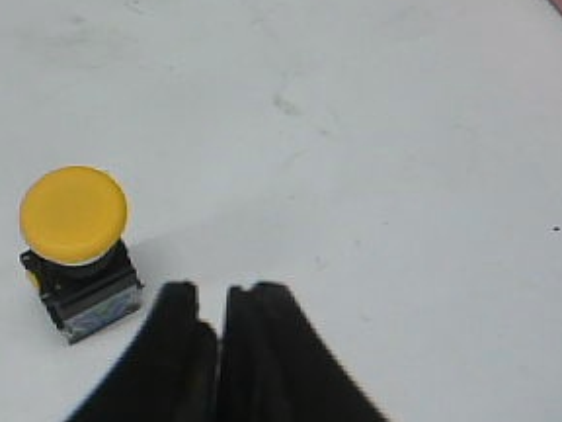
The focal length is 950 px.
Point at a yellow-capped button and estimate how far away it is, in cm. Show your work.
Position in the image: (73, 215)
Edges: (20, 215), (127, 215)
Apparent size = 127 - 20 = 107 px
Real size ≈ 3.7 cm
Depth = focal length · real size / apparent size = 950 · 3.7 / 107 = 32.9 cm
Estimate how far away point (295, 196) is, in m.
0.431
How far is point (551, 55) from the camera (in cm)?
48.1
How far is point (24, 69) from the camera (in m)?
0.466
